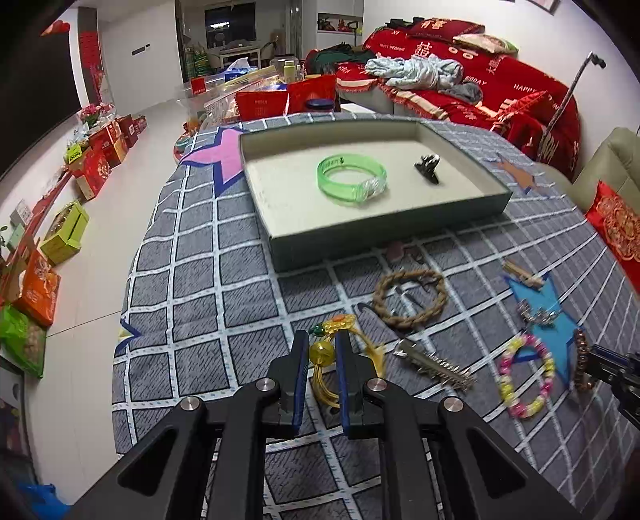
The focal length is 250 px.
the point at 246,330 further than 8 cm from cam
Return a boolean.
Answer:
True
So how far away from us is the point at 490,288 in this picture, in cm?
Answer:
Estimated at 18.2 cm.
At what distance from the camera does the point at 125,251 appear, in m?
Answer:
About 0.925 m.
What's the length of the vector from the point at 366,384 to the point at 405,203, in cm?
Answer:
About 20.8 cm.
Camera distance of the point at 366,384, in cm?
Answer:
About 7.6 cm.
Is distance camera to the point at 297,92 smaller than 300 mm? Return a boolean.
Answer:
False
